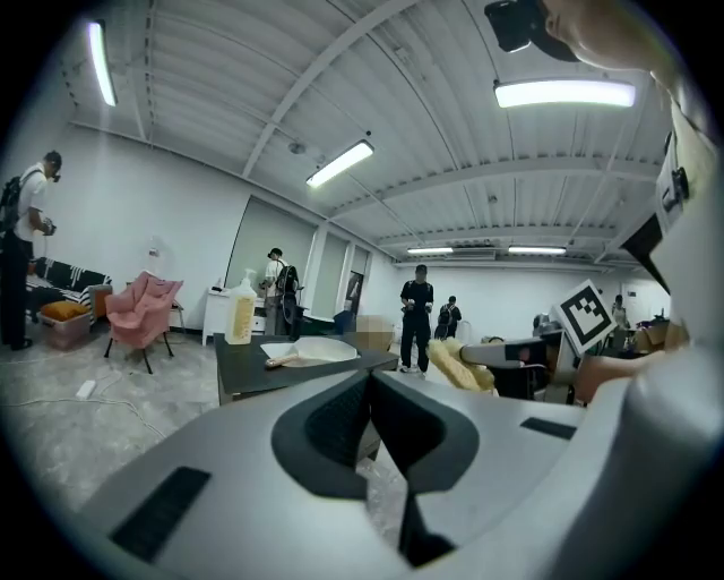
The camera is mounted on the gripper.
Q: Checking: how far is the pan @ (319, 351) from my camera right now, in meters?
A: 0.89 m.
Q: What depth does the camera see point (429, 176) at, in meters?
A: 2.14 m.
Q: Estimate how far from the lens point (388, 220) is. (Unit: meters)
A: 3.70 m.
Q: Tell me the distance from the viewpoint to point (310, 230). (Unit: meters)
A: 3.75 m.
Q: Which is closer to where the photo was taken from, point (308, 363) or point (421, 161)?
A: Point (308, 363).
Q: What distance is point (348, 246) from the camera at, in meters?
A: 4.54 m.
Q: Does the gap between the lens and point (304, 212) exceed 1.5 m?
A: Yes.
